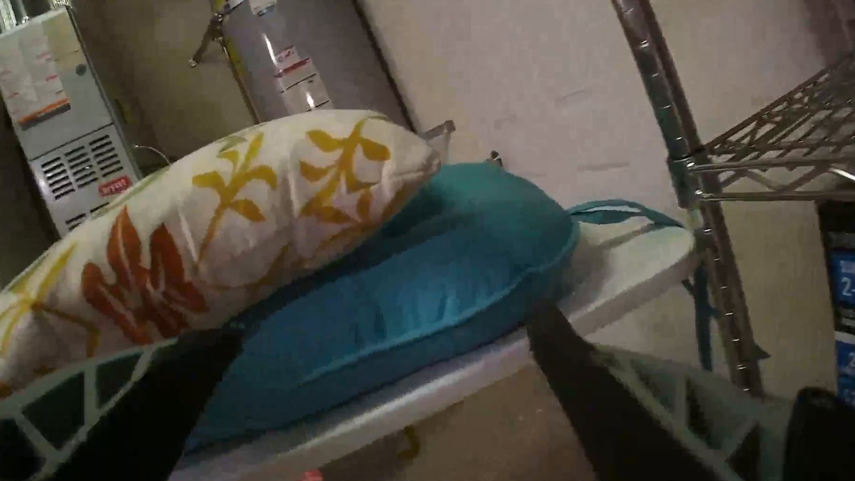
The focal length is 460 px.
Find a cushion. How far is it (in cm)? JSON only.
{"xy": [478, 246], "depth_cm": 29.9}
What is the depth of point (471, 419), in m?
1.696
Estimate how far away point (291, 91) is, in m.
1.957
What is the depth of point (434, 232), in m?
0.317
